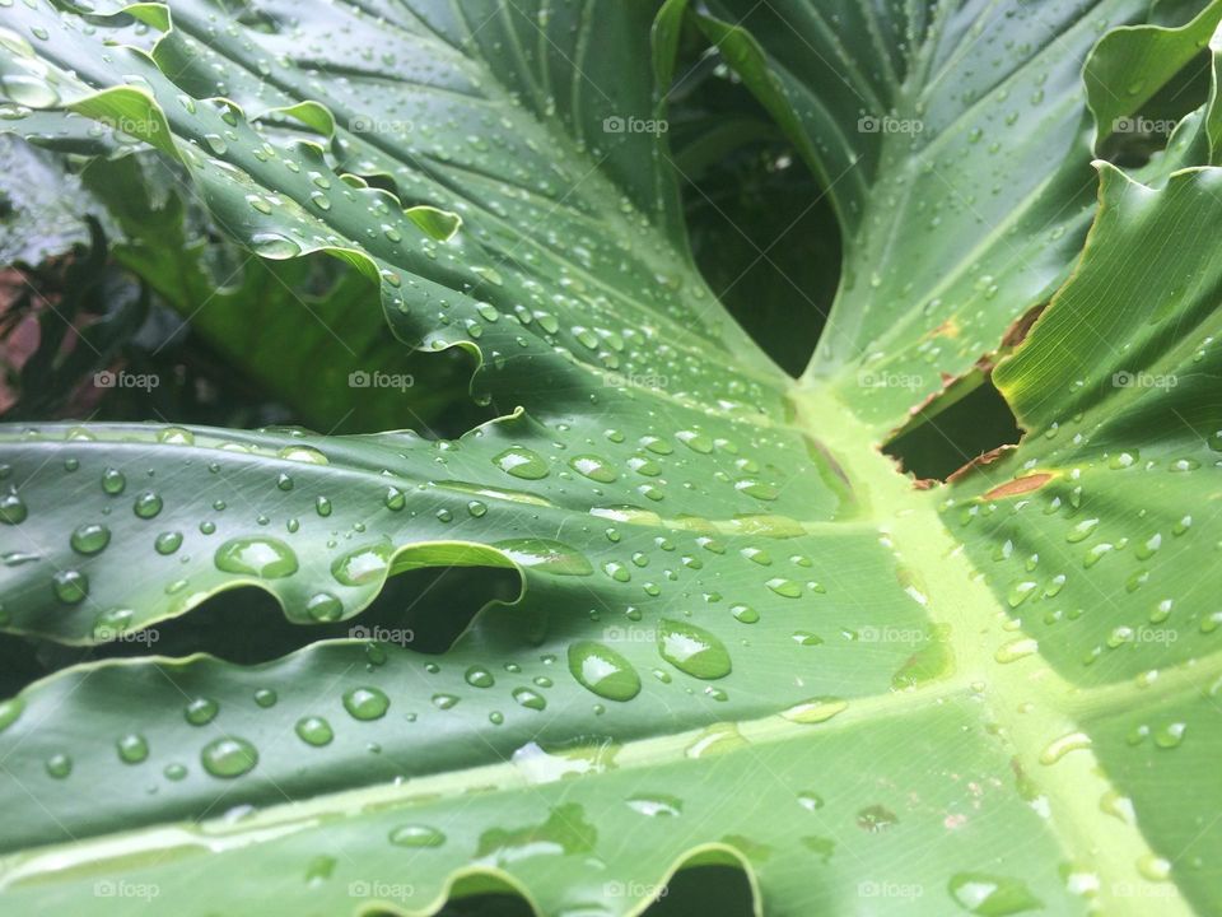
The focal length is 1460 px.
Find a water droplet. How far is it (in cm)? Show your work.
Position in the image: (546, 557)
Opposite edges: (493, 543), (593, 568)
Span in the image = √((593 − 493)² + (568 − 543)²) = 103 px
Real span ≈ 1.2 cm
Depth = focal length × real span / span in the image = 1460 × 1.2 / 103 = 17.0 cm
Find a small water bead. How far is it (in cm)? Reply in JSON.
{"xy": [256, 558], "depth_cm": 15.9}
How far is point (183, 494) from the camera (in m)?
0.17
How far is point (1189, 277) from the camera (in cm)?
17.9
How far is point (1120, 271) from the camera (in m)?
0.18
